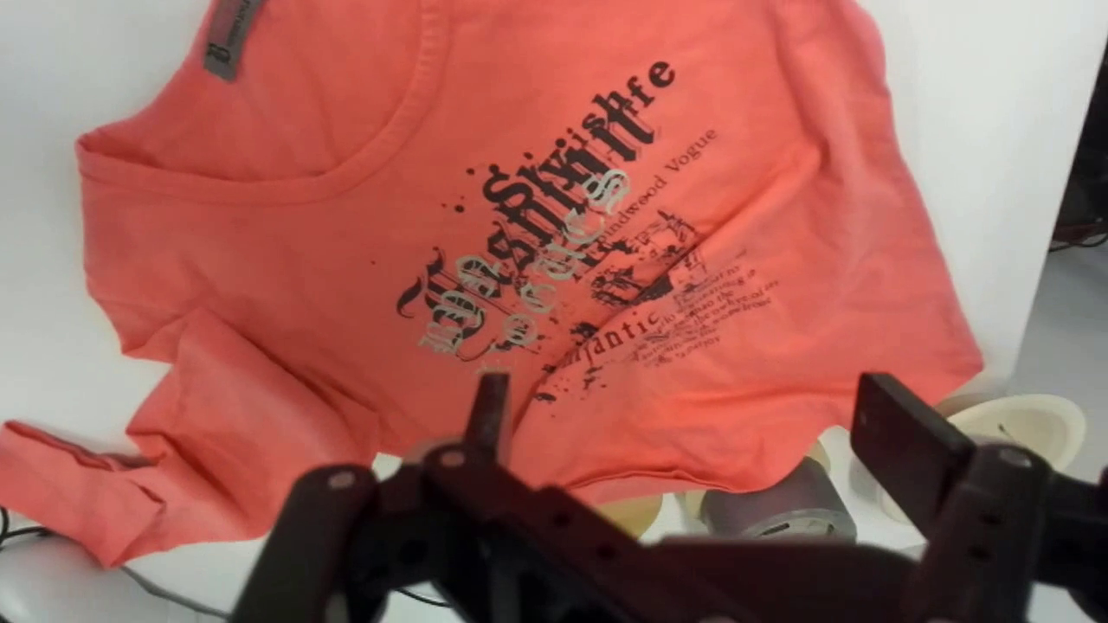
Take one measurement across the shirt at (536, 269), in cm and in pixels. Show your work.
Real size ≈ 49.3 cm
Endpoints: (87, 286), (940, 255)
Size in pixels = √((940 − 87)² + (286 − 255)²) = 854 px
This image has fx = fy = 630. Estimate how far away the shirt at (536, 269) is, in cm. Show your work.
Distance from the camera = focal length × real size / size in pixels = 630 × 49.3 / 854 = 36.4 cm
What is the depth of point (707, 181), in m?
0.357
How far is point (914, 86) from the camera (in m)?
0.332
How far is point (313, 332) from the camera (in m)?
0.378
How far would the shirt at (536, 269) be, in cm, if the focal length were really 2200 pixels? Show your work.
Distance from the camera = focal length × real size / size in pixels = 2200 × 49.3 / 854 = 127.0 cm
